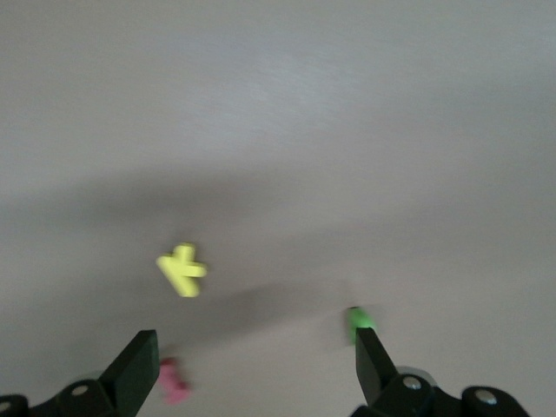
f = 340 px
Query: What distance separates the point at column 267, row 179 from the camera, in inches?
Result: 8.4 in
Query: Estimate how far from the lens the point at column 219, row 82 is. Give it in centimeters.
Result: 19.9 cm
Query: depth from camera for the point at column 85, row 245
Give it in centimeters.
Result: 20.2 cm
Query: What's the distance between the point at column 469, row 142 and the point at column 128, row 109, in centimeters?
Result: 22.3 cm
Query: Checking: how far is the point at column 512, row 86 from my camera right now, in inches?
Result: 9.0 in
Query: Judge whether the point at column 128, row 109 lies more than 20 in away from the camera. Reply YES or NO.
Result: NO
